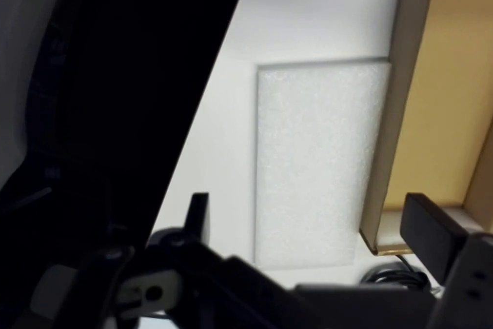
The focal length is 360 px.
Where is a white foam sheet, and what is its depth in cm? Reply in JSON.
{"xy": [320, 101], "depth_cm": 32.7}
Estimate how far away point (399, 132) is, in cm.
30.7
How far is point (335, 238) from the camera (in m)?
0.41
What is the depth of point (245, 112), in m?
0.33
